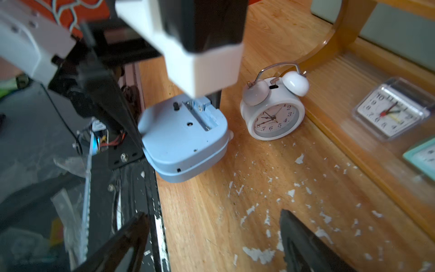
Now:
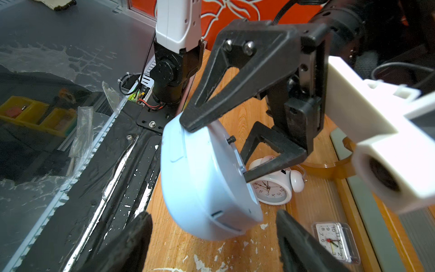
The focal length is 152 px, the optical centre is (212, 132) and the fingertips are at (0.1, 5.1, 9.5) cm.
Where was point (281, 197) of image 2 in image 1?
[295, 115]
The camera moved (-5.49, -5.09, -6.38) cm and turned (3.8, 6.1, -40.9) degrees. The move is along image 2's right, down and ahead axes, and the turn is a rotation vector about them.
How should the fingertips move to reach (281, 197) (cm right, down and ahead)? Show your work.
Same point in image 1: (295, 115)
Lens distortion: small, but non-square pixels can throw off triangulation
Estimated depth ≈ 30.0 cm
Right of the camera ≈ 13.6 cm
Down from the camera ≈ 11.8 cm
Offset = (right, down, depth) − fingertips = (13.6, 11.8, 30.0) − (0.1, 5.1, 9.5) = (13.5, 6.7, 20.5) cm
Between the fingers? no
